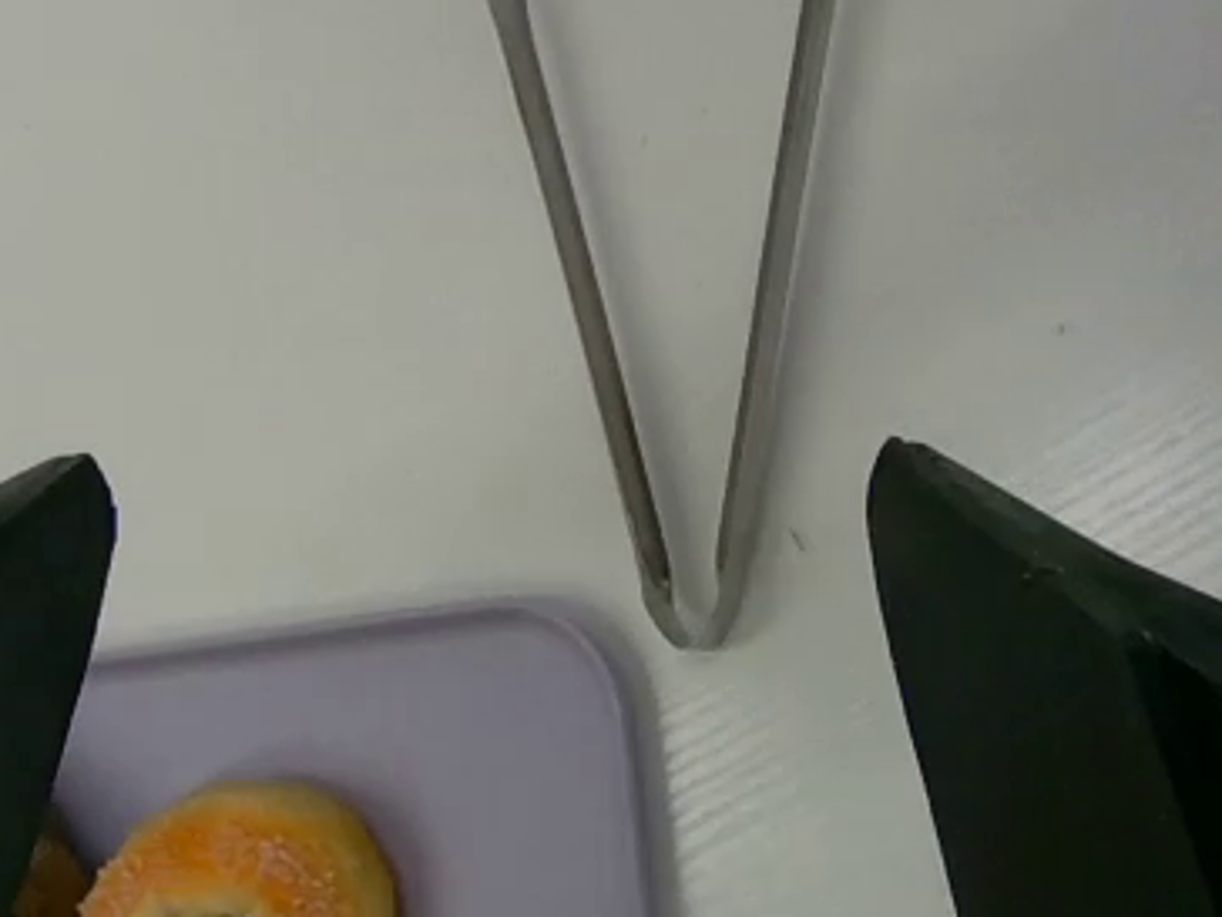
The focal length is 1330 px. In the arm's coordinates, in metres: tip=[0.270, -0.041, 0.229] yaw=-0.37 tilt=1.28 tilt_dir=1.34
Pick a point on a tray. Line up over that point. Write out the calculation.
Tray: at (461, 801)
Spot straight below the gripper: (862, 661)
Error right in the image ≈ -0.108 m
Error up in the image ≈ -0.031 m
Image right, in the arm's axes = (cos(yaw), sin(yaw)) = (cos(-0.37), sin(-0.37)) = (0.932, -0.362)
Image up, in the arm's axes = (-sin(yaw), cos(yaw)) = (0.362, 0.932)
Move = error right * image right + error up * image up = -0.108 * (0.932, -0.362) + (-0.031) * (0.362, 0.932) = (-0.112, 0.010) m
New position = tip + move = (0.270, -0.041) + (-0.112, 0.010) = (0.158, -0.031) m
Length of the move = sqrt((-0.112)^2 + 0.010^2) = 0.112 m
Lined up before the move (within 0.02 m)? 0.112 >= 0.02, so no
